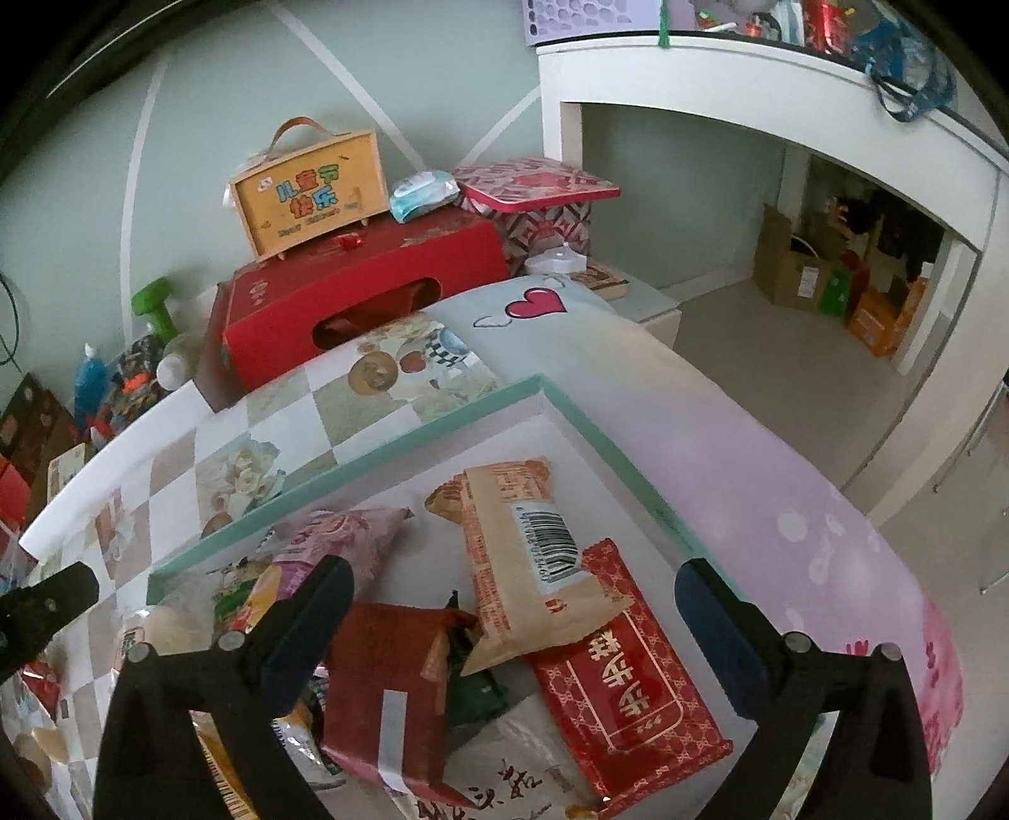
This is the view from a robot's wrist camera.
the on-screen vertical direction for getting the pink Swiss-roll packet near 341,537 to the red flat packet near 631,688 is down
To reach the horizontal middle of the picture, the pink Swiss-roll packet near 341,537 must slide right.
From the camera's view, relative to the teal-rimmed tray near 442,429, the red flat packet near 631,688 is on the right.
In this photo, the way the barcode must go, left or right, to reach the pink Swiss-roll packet near 341,537 is left.
In image terms, the vertical direction the barcode must move to reach the red flat packet near 631,688 is down.
